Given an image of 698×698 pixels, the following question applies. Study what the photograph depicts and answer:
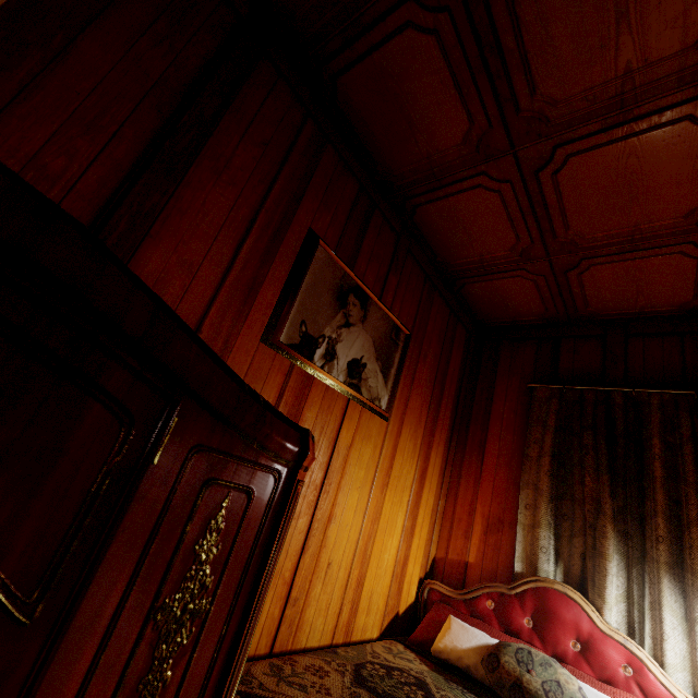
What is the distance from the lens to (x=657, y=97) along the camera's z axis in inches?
54.2

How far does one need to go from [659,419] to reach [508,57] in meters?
2.18

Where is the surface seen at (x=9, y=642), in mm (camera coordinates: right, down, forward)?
(-512, 443, 526)

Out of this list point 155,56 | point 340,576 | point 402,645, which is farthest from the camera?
point 402,645

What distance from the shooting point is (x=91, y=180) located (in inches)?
41.4

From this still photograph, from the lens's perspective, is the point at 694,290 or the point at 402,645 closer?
the point at 402,645

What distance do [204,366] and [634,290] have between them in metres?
2.73

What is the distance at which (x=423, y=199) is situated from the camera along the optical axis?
2.15 meters

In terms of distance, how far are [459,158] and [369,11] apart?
758 millimetres

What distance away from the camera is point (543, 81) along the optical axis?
4.72 feet

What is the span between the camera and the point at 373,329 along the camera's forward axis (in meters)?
2.08

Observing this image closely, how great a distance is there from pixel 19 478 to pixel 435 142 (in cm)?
203

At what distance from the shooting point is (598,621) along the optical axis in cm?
185

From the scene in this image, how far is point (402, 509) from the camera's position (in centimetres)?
231

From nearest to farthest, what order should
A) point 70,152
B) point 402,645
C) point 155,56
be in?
point 70,152 → point 155,56 → point 402,645

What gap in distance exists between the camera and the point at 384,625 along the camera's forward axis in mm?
2131

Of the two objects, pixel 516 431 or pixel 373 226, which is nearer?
pixel 373 226

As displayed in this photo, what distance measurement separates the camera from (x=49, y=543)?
0.56 m

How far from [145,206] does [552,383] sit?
271 centimetres

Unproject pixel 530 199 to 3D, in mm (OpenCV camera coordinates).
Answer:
(1007, -832, 1936)

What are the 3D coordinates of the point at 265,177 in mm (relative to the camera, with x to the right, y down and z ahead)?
(-366, -754, 1532)

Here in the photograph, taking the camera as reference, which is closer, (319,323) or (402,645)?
(319,323)

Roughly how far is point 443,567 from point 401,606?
17.9 inches
